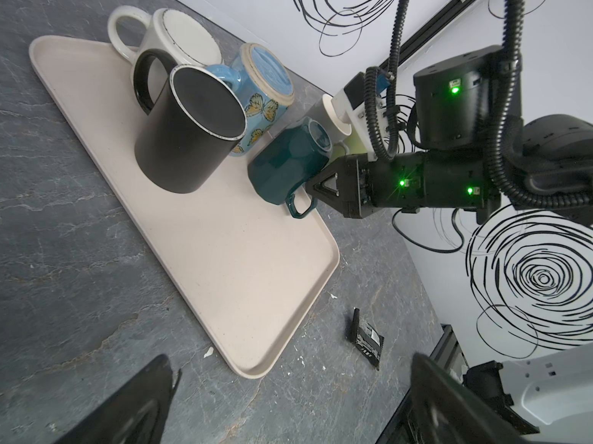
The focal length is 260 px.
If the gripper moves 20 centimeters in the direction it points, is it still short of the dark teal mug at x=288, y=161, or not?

yep

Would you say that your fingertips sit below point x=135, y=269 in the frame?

Yep.

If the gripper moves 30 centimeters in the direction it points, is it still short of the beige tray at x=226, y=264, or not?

nope

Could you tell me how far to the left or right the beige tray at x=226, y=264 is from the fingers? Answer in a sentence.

The lateral move that lines the hand up with the beige tray at x=226, y=264 is 7.4 centimeters to the left.

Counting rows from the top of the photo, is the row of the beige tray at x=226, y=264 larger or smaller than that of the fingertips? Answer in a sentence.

The row number is smaller for the beige tray at x=226, y=264.

